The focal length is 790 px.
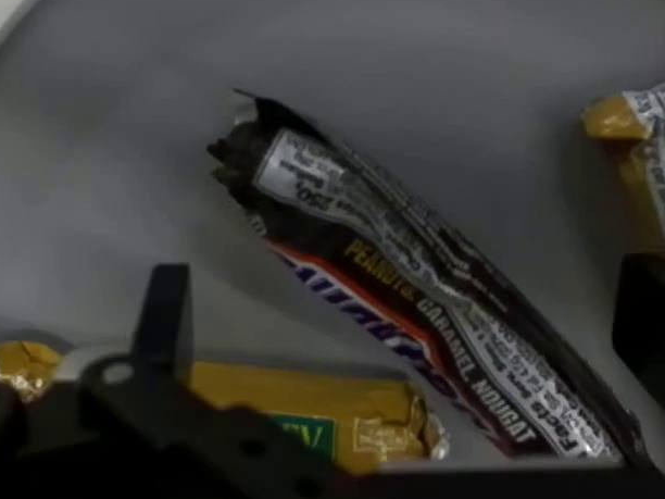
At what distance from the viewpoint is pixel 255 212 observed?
17.6cm

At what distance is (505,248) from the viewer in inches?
7.73

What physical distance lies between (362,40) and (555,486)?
11.7 cm

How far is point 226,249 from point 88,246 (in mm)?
40

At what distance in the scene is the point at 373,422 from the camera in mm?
199

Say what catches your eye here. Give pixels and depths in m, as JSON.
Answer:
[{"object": "dark-wrapped candy bar", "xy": [422, 286], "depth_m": 0.183}]

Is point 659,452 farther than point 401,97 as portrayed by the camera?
Yes

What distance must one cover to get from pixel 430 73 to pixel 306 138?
0.03 m

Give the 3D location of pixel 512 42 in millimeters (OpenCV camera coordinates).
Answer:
(40, -46, 178)

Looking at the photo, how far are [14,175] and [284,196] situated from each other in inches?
3.27

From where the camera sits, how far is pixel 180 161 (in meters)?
0.20

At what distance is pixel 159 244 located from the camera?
210mm

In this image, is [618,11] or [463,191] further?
[463,191]

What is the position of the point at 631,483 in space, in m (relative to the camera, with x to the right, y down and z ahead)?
(0.034, 0.026, 0.096)

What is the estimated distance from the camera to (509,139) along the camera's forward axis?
0.611 feet

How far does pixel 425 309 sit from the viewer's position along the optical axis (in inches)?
7.46

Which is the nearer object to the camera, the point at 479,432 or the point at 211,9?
the point at 211,9

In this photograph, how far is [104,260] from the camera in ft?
0.70
